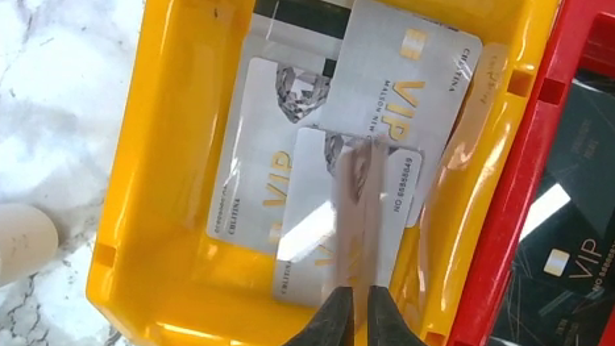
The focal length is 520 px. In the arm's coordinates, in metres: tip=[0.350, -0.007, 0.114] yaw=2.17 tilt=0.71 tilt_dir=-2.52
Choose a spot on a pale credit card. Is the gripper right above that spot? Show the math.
Pale credit card: pixel (406, 67)
Spot straight below the gripper: (370, 245)
Error right in the picture ≈ 0.015 m
Error up in the picture ≈ 0.076 m
Picture right, in the arm's axes = (cos(yaw), sin(yaw)) = (cos(2.17), sin(2.17)) = (-0.564, 0.826)
Picture up, in the arm's axes = (-sin(yaw), cos(yaw)) = (-0.826, -0.564)
Move = error right × picture right + error up × picture up = 0.015 × (-0.564, 0.826) + 0.076 × (-0.826, -0.564) = (-0.071, -0.030) m
Target = tip + move = (0.350, -0.007) + (-0.071, -0.030) = (0.279, -0.037) m
Distance to move = √((-0.071)² + (-0.030)²) = 0.077 m
Lined up (within 0.02 m)? 0.077 ≥ 0.02, so no
